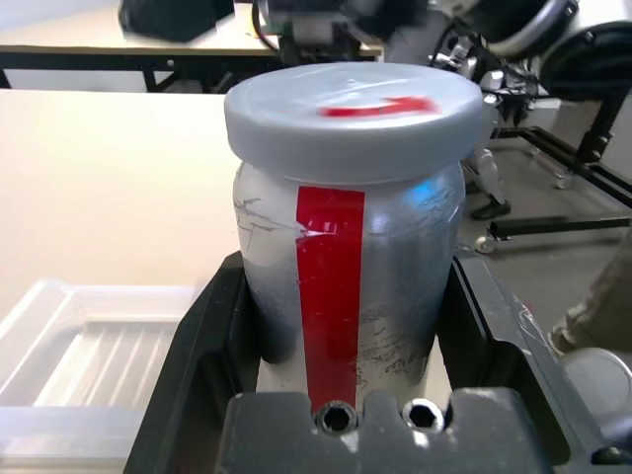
Point (222, 301) or point (349, 224), which one's closer?
1: point (222, 301)
2: point (349, 224)
2
Depth of point (498, 351) from the viewer?
1: 8.2 cm
2: 5.8 cm
1
depth from camera for point (294, 295)
1: 8.9 cm
2: 14.8 cm
1
Give the depth of point (303, 427) relative to the camera.
1: 22.5 cm
2: 12.0 cm
3: 6.5 cm
4: 41.9 cm
3
In the actual world, point (460, 417) is how far from point (303, 427)?
1: 2.6 cm
2: 0.7 cm
3: 0.4 cm
4: 1.4 cm
1
Next, the distance between point (222, 301) and point (349, 224).
1: 4.0 cm
2: 8.6 cm
1
How much is the distance from point (468, 114) to point (294, 295)?
1: 5.2 cm
2: 3.7 cm
3: 2.7 cm
4: 7.3 cm
1
